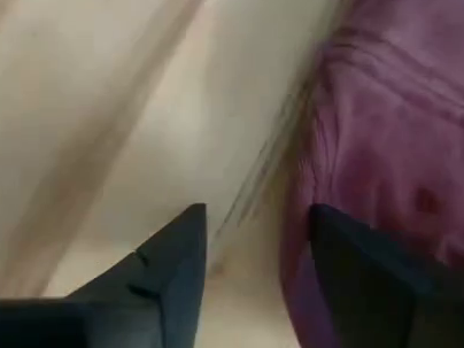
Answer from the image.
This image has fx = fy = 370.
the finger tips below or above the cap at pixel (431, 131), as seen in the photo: below
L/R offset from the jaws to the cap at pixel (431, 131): right 0.055 m
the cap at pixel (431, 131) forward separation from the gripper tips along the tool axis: 0.020 m
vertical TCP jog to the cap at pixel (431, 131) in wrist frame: up 0.020 m
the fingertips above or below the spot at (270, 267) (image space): above
